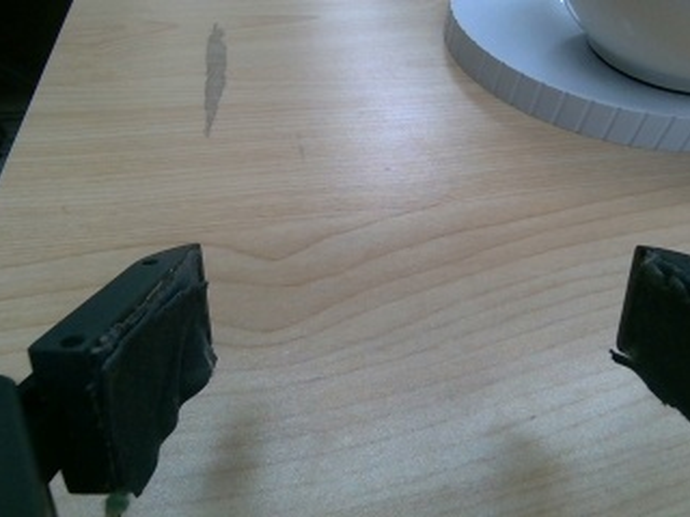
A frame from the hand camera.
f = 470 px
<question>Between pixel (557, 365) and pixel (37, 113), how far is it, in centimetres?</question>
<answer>~20.9 centimetres</answer>
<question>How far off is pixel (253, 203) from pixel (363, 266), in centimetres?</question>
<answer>~4.5 centimetres</answer>
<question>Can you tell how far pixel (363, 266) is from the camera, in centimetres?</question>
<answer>~14.3 centimetres</answer>
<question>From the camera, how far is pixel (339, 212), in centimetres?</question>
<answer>~15.7 centimetres</answer>
